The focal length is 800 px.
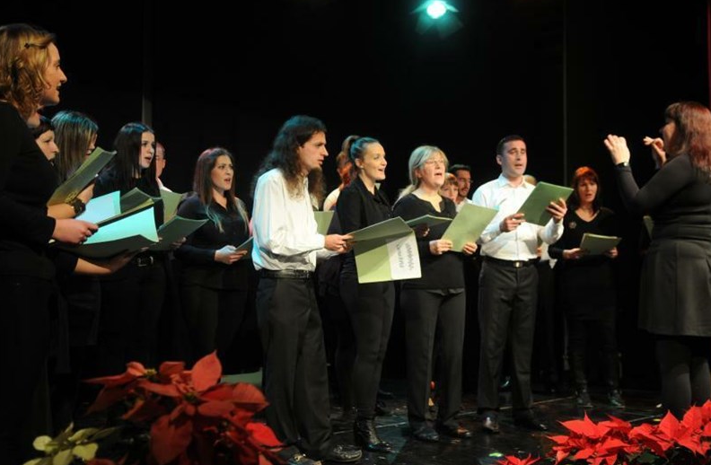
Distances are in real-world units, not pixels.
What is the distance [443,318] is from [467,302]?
236cm

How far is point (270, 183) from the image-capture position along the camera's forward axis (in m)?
3.34

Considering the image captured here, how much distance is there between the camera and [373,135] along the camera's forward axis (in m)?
7.41

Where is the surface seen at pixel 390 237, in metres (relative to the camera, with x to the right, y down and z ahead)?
(0.16, 0.02, 3.57)

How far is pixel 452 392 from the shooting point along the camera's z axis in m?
4.12

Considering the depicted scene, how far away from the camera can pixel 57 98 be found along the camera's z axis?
2.16m

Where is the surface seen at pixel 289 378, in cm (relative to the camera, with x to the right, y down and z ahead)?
(-27, 61, 334)

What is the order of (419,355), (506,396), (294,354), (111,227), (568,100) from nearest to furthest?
(111,227)
(294,354)
(419,355)
(506,396)
(568,100)

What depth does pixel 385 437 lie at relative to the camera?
415 cm

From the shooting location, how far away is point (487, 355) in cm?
430

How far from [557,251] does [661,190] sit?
2403 mm

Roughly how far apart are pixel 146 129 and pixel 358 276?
4.52ft

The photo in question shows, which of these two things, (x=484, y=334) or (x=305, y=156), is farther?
(x=484, y=334)

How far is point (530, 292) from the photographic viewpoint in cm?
434

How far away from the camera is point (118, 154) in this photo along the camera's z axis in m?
4.00

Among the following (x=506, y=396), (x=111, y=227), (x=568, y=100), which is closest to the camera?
(x=111, y=227)

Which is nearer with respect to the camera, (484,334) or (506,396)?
(484,334)

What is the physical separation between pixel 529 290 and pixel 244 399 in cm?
328

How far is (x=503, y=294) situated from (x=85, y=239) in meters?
2.71

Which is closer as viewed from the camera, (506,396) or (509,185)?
(509,185)

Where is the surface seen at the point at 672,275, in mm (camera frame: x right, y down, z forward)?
(1241, 167, 3080)

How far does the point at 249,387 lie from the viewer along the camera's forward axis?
127cm

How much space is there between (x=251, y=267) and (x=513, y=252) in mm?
2429
